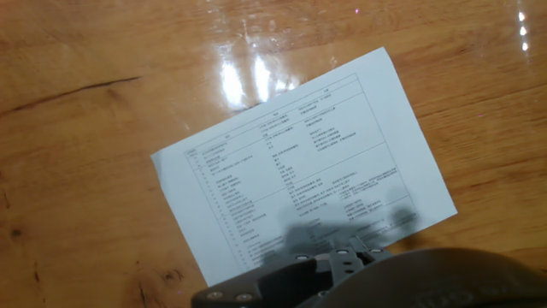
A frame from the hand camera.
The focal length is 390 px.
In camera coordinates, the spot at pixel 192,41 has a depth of 17.3 inches.
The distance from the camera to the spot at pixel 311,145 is 17.6 inches.
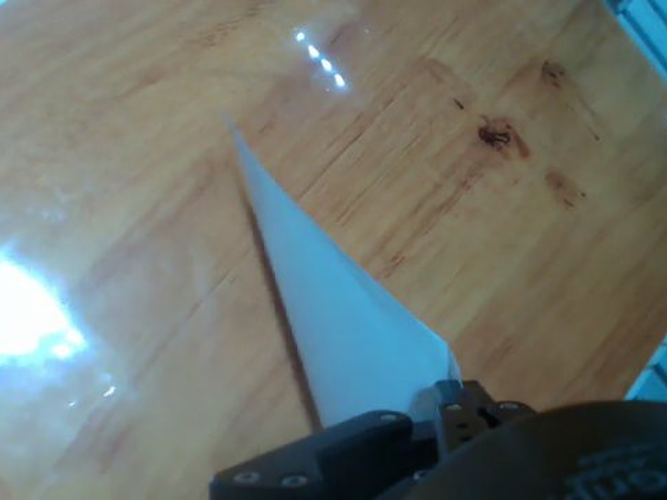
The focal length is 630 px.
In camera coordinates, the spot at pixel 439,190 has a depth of 22.5 inches.
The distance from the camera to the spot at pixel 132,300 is 18.4 inches.
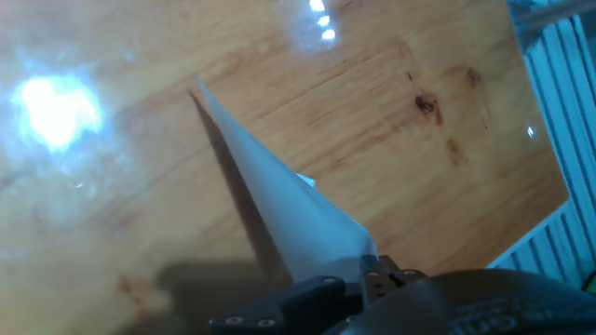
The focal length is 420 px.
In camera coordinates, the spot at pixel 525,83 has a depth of 27.4 inches.
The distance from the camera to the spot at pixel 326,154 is 21.0 inches.
